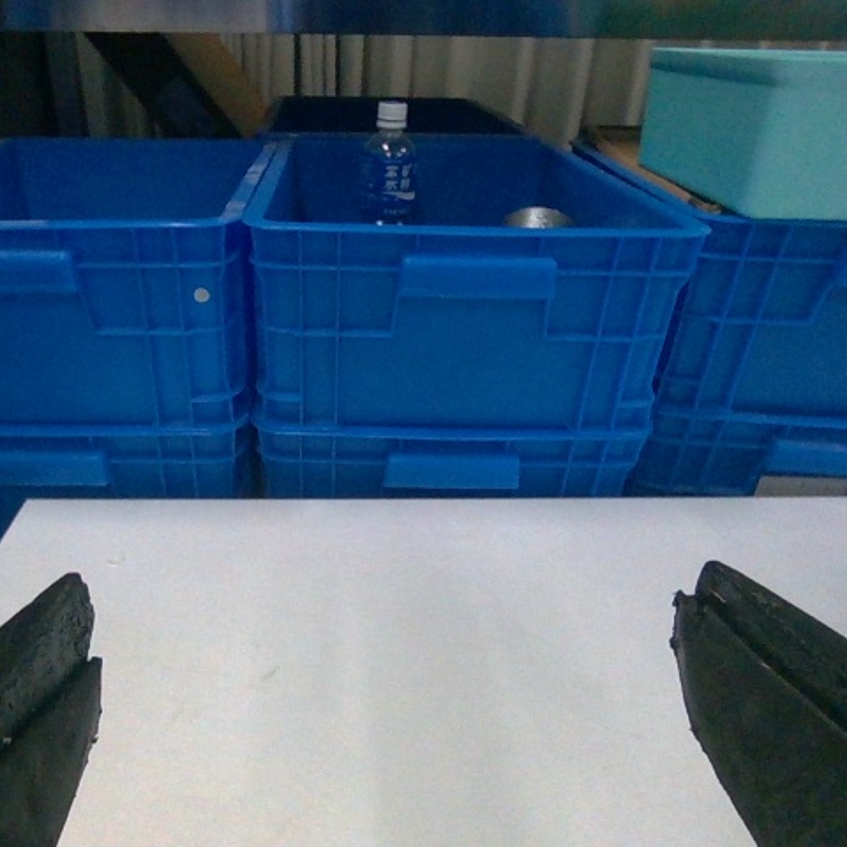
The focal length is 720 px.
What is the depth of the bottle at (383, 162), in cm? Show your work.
True size ≈ 5.6 cm
Opposite edges: (362, 162), (415, 162)
Size in the image = 415 − 362 = 53 px
Distance = focal length × true size / size in the image = 720 × 5.6 / 53 = 76.1 cm
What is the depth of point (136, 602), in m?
0.46
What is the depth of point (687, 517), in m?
0.55
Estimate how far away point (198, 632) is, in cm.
44.1
